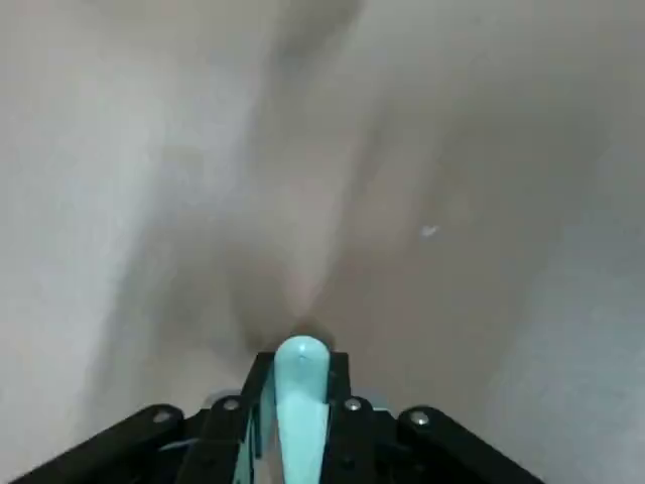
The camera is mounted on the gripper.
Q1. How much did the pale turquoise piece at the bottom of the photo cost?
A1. The photo doesn't show its price, so I can't tell.

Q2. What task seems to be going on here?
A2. It isn't clear, as the gripper is just facing a mostly bare, pale surface with nothing obvious to pick up.

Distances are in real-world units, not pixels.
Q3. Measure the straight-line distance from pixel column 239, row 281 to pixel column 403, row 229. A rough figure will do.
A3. about 7 centimetres

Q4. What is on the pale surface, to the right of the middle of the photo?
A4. A tiny white speck.

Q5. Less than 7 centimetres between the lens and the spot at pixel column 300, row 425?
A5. no

